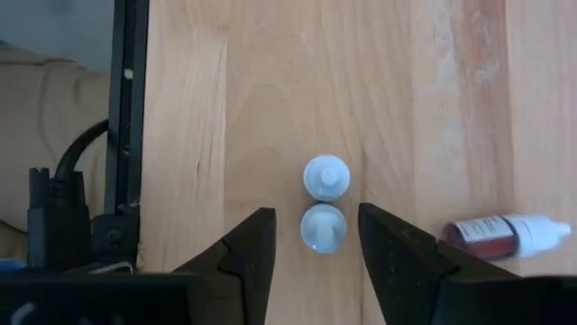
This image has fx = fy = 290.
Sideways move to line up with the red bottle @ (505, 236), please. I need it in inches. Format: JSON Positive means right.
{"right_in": 3.0}
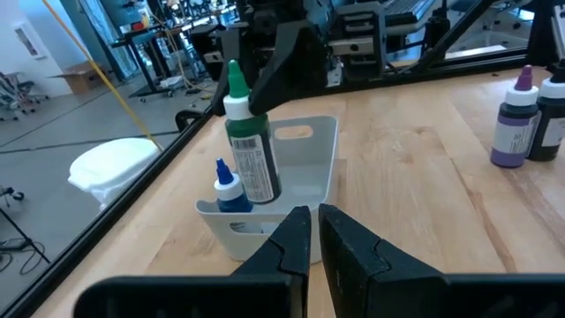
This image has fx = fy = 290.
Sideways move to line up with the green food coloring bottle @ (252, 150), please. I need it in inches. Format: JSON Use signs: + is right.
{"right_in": -1.4}
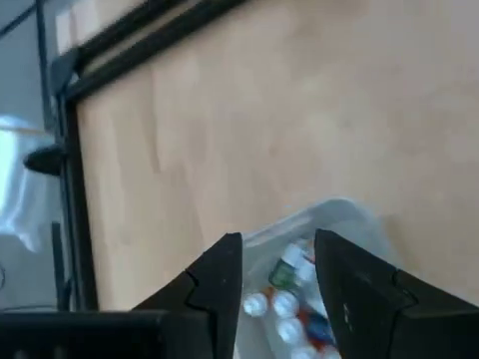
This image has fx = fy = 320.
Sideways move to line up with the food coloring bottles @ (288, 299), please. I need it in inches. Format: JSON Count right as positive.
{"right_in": 0.9}
